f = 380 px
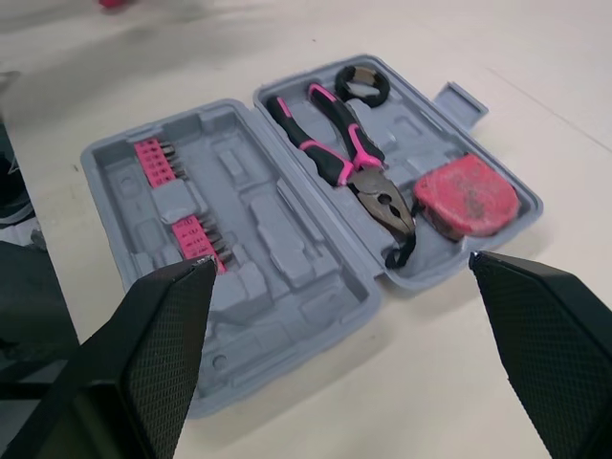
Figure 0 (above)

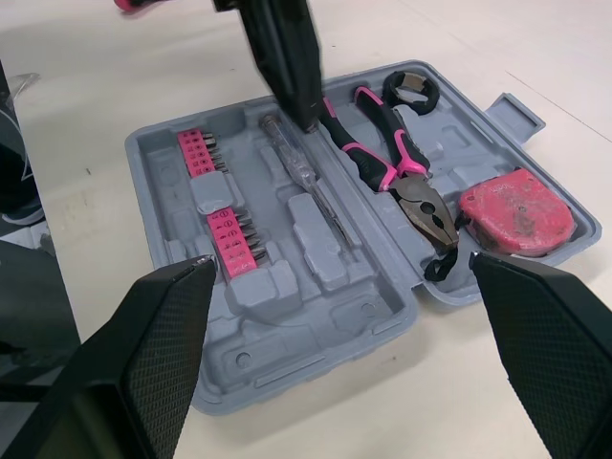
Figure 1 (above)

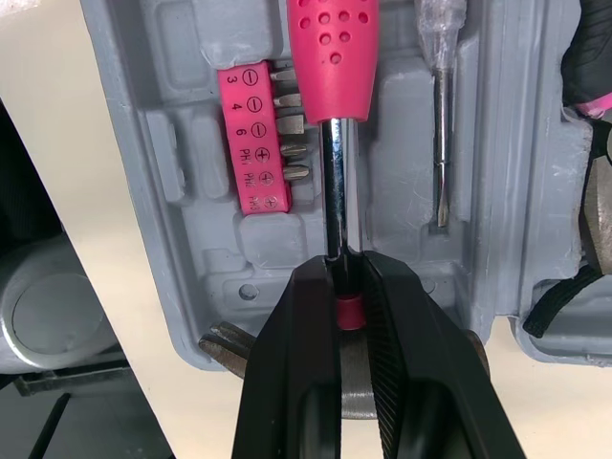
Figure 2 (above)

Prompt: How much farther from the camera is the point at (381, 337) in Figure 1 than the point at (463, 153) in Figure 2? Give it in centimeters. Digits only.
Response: 6.8

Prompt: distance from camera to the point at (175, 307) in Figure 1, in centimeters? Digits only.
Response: 7.4

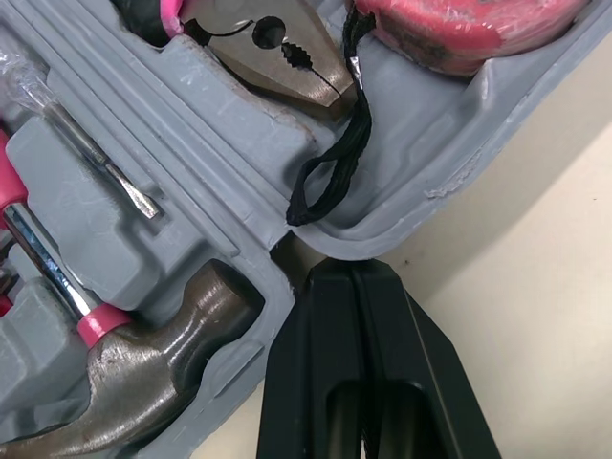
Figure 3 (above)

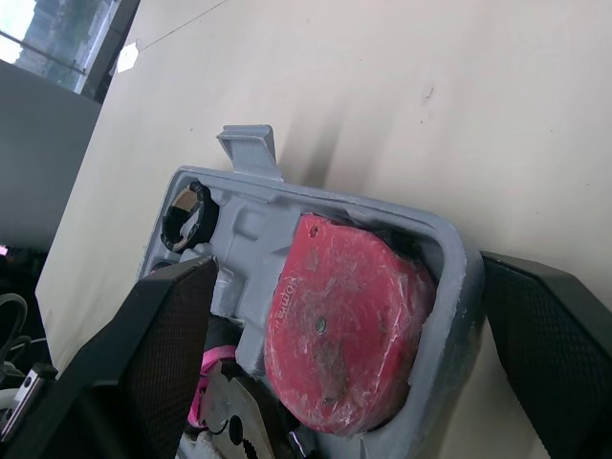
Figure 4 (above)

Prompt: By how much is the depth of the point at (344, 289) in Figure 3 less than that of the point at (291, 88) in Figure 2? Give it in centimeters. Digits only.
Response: 3.9

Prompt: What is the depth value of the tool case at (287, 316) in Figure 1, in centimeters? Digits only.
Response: 19.7

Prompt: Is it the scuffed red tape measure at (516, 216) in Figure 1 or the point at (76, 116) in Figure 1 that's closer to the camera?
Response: scuffed red tape measure at (516, 216) in Figure 1

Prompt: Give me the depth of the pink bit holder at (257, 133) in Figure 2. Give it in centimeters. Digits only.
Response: 11.9

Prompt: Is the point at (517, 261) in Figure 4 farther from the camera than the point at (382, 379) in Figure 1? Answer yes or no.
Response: No

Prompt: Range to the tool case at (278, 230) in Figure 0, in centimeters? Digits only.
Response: 23.3

